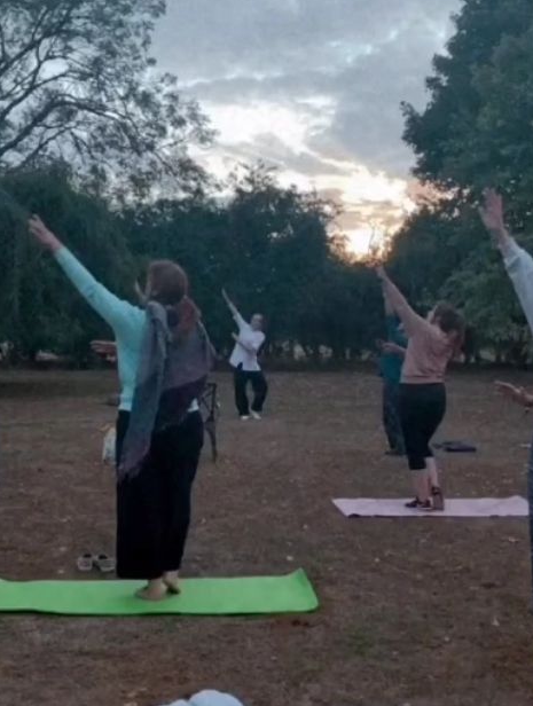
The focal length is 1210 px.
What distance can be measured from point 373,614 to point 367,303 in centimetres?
2983

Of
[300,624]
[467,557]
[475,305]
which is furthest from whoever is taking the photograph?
[475,305]

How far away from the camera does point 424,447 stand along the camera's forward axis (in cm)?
915

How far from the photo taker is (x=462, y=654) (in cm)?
561

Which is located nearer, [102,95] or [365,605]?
[365,605]

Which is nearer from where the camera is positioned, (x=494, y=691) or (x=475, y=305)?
(x=494, y=691)

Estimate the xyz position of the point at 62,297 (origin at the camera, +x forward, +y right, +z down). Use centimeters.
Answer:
(2292, -385, -105)

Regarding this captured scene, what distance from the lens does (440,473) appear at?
11814 millimetres

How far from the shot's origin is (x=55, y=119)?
31.7m

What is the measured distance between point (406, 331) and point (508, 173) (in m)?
22.1

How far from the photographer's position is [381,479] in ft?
37.4

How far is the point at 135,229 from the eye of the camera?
35100mm

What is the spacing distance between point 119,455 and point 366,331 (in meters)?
30.1

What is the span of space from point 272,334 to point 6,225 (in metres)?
15.1

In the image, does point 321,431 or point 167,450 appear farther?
point 321,431

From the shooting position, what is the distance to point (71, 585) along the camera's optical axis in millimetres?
6894

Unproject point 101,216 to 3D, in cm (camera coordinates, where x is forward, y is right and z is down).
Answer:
(2434, -331, -274)

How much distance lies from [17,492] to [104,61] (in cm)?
2344

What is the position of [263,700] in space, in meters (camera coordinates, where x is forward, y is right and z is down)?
(4.96, -0.01, 1.42)

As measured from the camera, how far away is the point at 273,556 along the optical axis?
7.81 meters

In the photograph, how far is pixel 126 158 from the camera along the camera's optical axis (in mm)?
32357

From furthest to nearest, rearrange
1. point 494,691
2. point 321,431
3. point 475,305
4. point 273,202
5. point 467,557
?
point 273,202 > point 475,305 > point 321,431 > point 467,557 > point 494,691

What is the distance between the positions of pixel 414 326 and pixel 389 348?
2.43 meters
